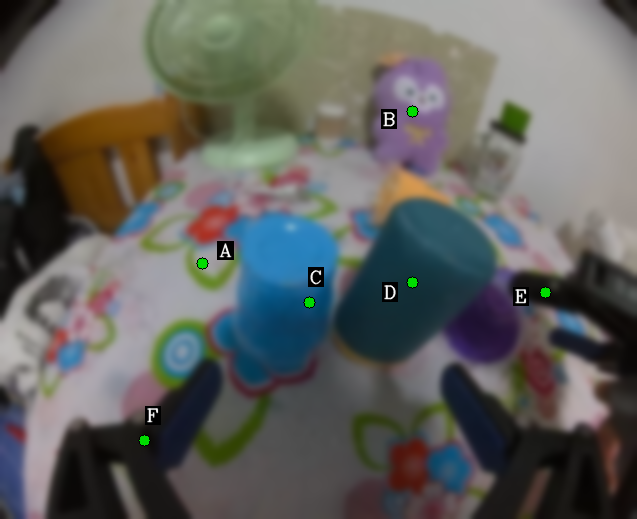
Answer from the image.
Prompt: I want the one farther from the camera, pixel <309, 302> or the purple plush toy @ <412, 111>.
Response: the purple plush toy @ <412, 111>

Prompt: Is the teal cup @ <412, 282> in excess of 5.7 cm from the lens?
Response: yes

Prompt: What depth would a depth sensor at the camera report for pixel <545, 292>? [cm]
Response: approximately 10.6 cm

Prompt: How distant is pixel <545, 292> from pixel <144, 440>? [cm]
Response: approximately 19.0 cm

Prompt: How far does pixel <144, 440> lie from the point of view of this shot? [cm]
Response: approximately 5.0 cm

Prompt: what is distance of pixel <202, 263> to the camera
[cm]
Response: approximately 23.2 cm

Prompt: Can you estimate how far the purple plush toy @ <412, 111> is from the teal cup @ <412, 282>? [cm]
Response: approximately 37.1 cm

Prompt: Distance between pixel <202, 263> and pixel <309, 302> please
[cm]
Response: approximately 14.3 cm

